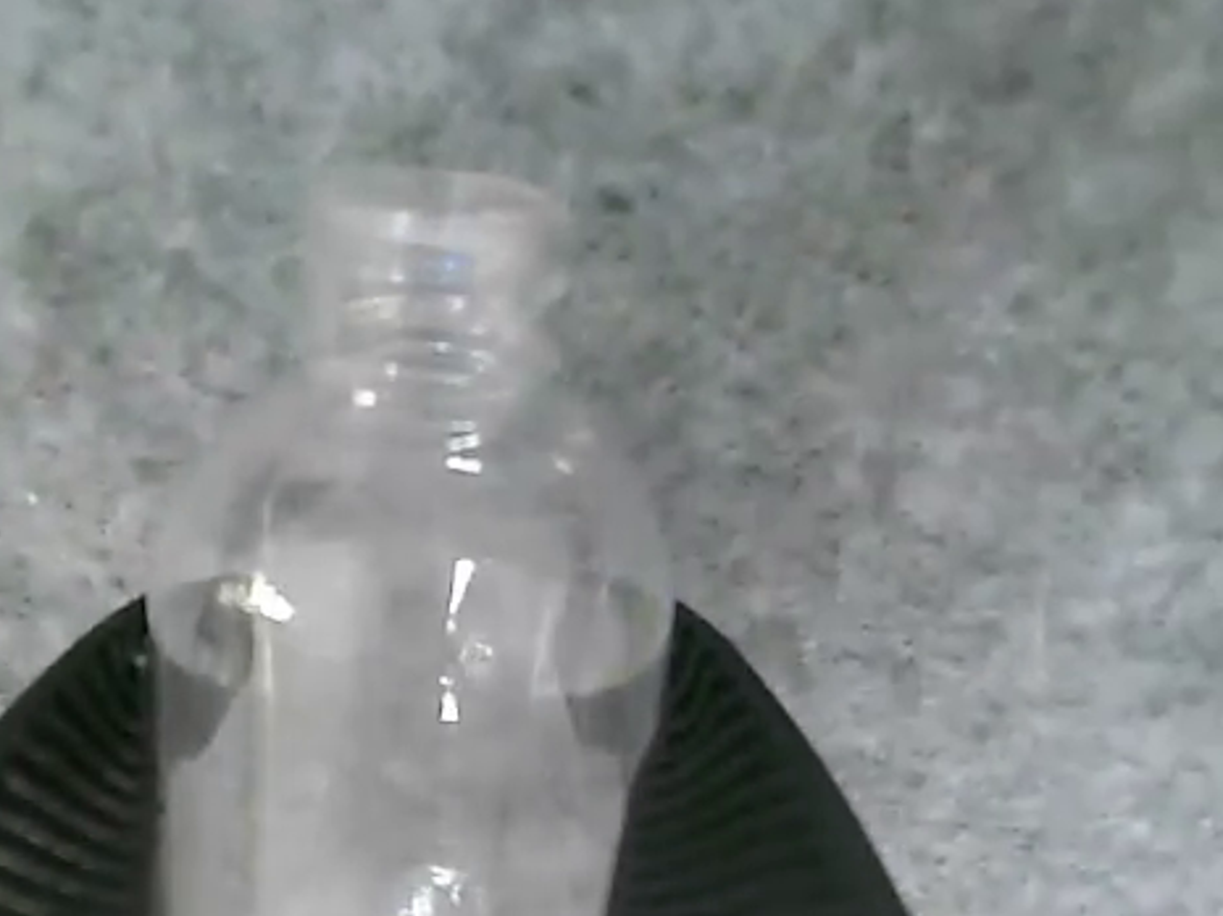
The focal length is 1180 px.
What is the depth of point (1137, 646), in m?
0.13
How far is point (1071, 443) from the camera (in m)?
0.12
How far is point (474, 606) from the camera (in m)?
0.12
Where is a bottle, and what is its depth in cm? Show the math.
Position in the image: (414, 604)
Opposite edges: (151, 608), (669, 608)
Apparent size = 669 - 151 = 518 px
Actual size: about 5.2 cm
Depth = focal length * actual size / apparent size = 1180 * 5.2 / 518 = 11.8 cm
